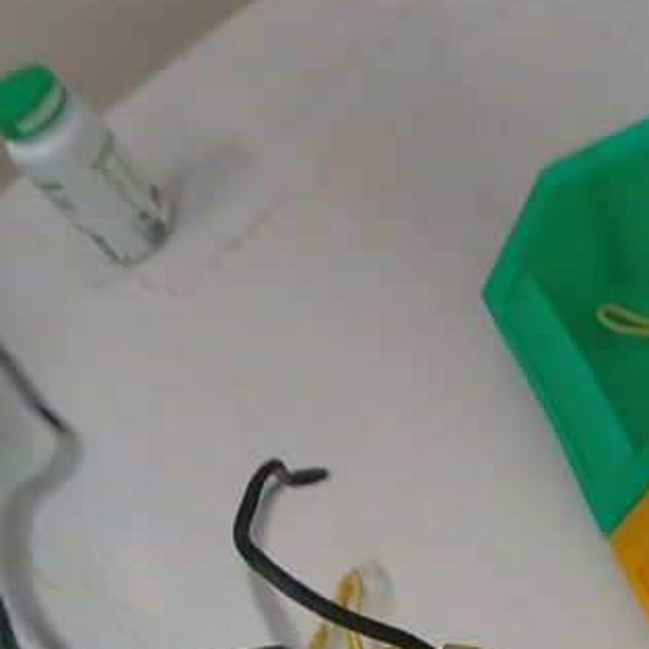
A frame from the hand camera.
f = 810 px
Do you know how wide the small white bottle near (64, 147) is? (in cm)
4.7
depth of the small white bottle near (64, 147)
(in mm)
403
